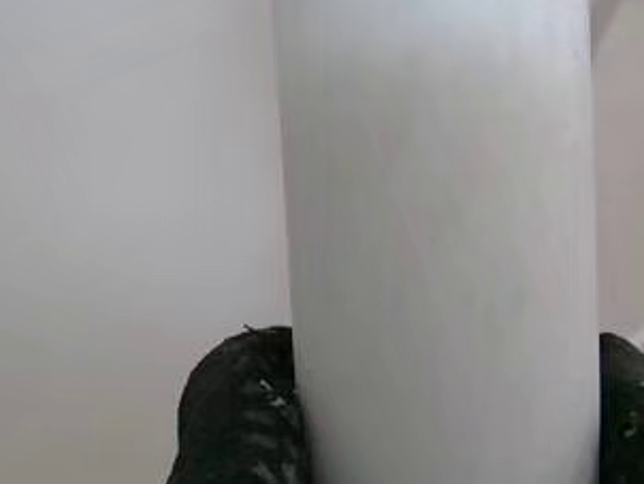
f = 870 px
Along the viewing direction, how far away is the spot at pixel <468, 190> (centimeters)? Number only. 7.1
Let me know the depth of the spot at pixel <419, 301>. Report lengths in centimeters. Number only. 7.2
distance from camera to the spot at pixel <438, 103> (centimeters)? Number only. 7.1
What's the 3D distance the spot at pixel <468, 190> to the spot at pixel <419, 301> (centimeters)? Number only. 1.0
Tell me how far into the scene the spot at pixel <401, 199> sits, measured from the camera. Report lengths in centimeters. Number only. 7.2
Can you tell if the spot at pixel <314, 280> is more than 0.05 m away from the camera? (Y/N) Y
